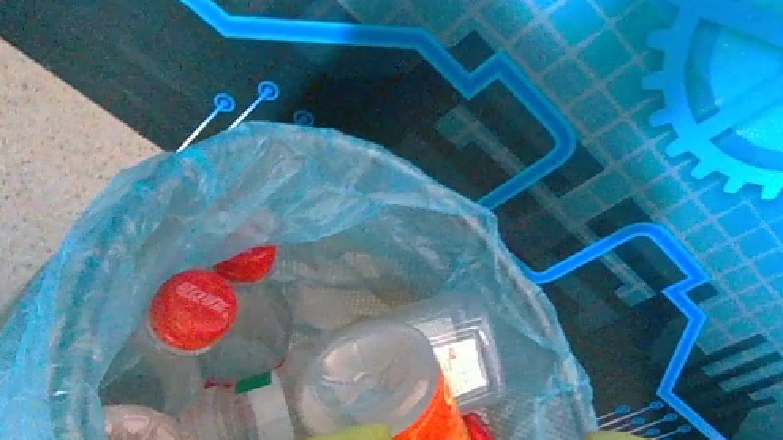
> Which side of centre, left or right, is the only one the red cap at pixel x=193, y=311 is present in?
left
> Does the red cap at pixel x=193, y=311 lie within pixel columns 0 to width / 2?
yes
